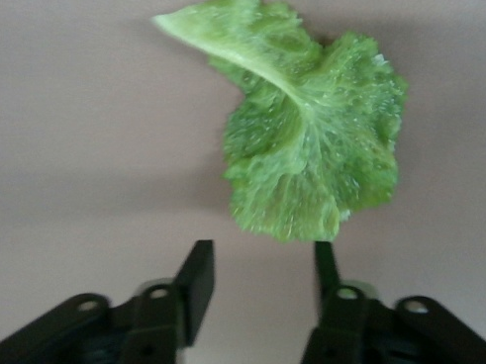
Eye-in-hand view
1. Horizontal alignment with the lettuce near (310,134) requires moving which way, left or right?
right
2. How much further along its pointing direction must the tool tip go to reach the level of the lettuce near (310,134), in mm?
62 millimeters
